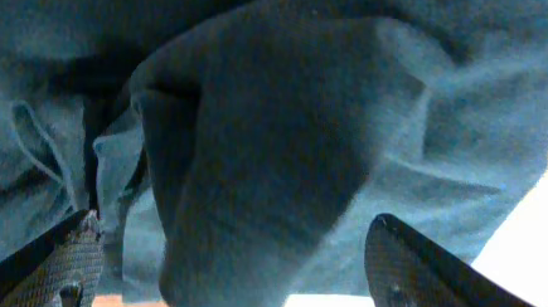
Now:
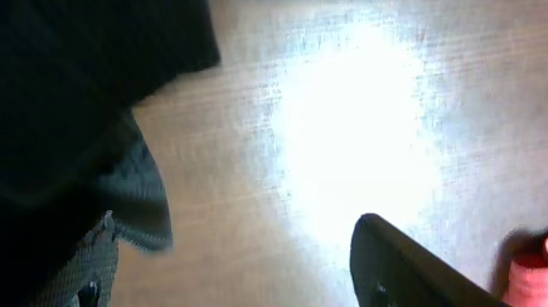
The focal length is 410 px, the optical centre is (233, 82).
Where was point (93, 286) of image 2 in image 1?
on the gripper
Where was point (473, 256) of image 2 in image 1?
out of view
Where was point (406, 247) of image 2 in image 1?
on the gripper
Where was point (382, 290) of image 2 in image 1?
on the gripper
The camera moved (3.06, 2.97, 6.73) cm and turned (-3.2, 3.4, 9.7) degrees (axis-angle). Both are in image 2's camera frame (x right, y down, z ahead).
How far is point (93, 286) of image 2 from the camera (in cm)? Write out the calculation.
Match in image 1: it moves with the camera, so can't triangulate
Estimated depth: about 8.3 cm
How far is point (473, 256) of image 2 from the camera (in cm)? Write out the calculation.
Match in image 1: out of view, so can't triangulate
Estimated depth: about 20.0 cm
